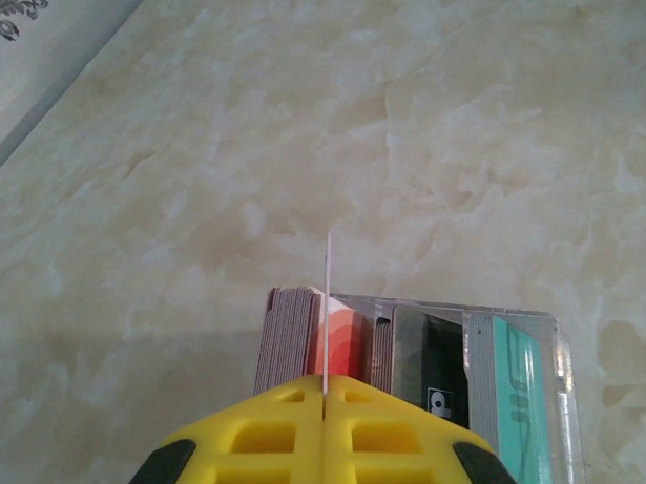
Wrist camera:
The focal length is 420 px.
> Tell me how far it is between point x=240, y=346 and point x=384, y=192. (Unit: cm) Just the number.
11.9
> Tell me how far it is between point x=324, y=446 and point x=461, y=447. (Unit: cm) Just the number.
2.1
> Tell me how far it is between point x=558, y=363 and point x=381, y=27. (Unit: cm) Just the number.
24.5
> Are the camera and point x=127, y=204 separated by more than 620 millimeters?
No
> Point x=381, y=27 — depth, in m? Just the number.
0.297
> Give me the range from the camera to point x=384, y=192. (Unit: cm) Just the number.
24.2
